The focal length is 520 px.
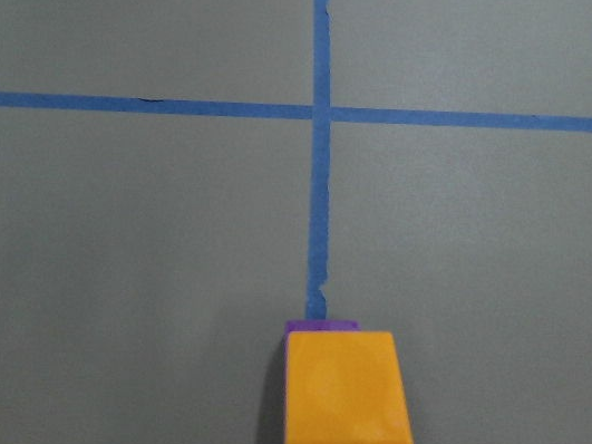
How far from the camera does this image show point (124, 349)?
22.9 centimetres

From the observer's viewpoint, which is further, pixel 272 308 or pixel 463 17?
pixel 463 17

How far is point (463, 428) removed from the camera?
0.217 metres

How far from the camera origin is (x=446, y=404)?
221 mm

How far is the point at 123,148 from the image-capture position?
10.87 inches

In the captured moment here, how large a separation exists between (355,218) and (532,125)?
4.68 inches

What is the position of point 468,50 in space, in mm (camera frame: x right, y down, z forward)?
(105, -104, 312)

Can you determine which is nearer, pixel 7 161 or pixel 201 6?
pixel 7 161

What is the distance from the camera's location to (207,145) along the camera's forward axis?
27.8 centimetres

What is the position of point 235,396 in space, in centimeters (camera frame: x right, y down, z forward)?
(-2.6, 7.4, 22.1)

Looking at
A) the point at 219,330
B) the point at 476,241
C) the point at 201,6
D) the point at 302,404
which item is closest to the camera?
the point at 302,404

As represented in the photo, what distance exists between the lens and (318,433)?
0.149m

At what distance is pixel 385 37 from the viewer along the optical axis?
12.42 inches

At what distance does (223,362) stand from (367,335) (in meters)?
0.081

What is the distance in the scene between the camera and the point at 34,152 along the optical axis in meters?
0.274

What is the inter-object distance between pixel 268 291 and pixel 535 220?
0.461ft

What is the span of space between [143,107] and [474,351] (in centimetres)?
21.3

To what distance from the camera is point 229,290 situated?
0.242 meters

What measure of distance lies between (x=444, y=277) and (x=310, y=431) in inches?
4.84

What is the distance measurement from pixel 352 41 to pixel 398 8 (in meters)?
0.042

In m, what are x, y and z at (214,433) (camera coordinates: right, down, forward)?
(-0.034, 0.087, 0.214)

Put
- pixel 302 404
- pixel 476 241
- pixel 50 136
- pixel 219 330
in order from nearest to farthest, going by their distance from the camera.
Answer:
pixel 302 404 < pixel 219 330 < pixel 476 241 < pixel 50 136

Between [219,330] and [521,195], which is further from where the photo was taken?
[521,195]
